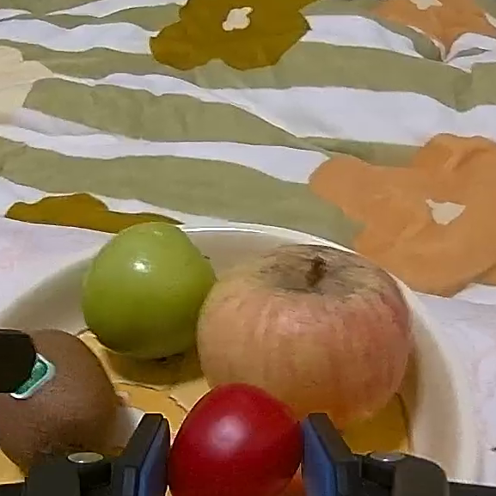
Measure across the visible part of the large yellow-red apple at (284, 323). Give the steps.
Actual size: about 7.2 cm
Opposite edges: (205, 300), (410, 361)
Size in pixels = sqrt((410 - 205)^2 + (361 - 300)^2) = 214 px
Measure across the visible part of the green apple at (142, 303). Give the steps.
Actual size: about 5.6 cm
Opposite edges: (122, 354), (175, 225)
Size in pixels = sqrt((175 - 122)^2 + (354 - 225)^2) = 139 px
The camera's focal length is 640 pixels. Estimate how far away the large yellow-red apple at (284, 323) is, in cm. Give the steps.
Depth = focal length * actual size / size in pixels = 640 * 7.2 / 214 = 21.5 cm
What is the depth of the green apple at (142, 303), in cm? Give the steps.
Depth = focal length * actual size / size in pixels = 640 * 5.6 / 139 = 25.8 cm
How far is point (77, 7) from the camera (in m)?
1.086
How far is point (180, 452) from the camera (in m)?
0.137
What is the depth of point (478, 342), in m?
0.268
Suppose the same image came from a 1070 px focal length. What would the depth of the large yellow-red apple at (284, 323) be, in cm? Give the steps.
Depth = focal length * actual size / size in pixels = 1070 * 7.2 / 214 = 36.0 cm
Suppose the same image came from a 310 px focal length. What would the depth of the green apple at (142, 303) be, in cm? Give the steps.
Depth = focal length * actual size / size in pixels = 310 * 5.6 / 139 = 12.5 cm
